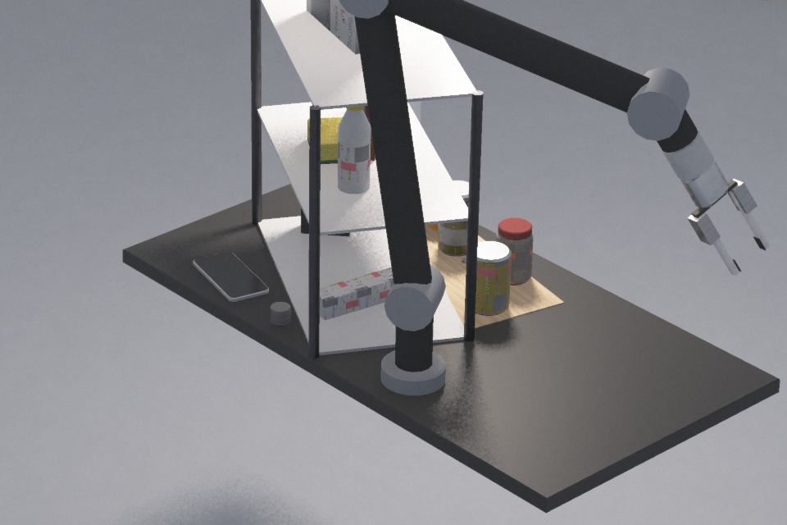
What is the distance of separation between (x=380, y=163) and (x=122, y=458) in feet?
5.181

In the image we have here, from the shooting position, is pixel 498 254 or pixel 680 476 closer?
pixel 498 254

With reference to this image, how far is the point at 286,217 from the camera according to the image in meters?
5.225

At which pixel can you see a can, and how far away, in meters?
(493, 278), 4.896 meters

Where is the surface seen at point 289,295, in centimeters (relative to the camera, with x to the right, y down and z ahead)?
(-17.9, 5.7, 497.3)

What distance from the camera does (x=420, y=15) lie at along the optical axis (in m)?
4.386

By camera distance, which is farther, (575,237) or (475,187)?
(575,237)

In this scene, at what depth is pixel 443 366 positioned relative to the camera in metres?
4.722

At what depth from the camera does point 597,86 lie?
4.335 meters

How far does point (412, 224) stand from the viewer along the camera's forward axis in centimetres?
458.0

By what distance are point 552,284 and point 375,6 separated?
0.833 m

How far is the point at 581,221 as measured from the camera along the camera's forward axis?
686.2cm

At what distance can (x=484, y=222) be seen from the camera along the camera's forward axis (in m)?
6.849

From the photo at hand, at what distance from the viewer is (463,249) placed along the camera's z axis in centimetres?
511.1

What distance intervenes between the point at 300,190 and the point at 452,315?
347 mm

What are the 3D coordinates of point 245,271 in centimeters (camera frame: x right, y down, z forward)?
(-25.9, 1.7, 504.2)

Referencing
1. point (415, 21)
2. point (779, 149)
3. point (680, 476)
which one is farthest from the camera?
point (779, 149)

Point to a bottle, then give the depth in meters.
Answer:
(354, 152), 4.780 meters

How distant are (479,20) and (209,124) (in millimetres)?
2983
